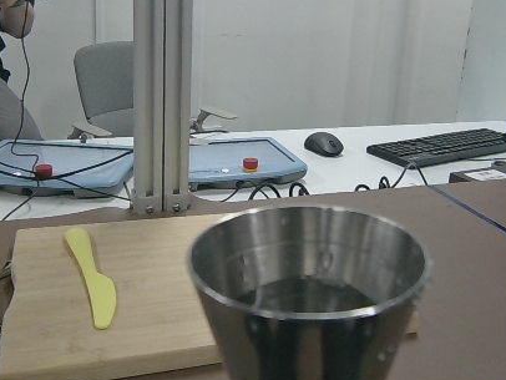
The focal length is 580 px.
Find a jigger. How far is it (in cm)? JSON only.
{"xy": [308, 289], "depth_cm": 14.3}
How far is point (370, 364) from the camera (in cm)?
11.2
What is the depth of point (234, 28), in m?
2.681
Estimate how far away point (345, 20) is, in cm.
287.2
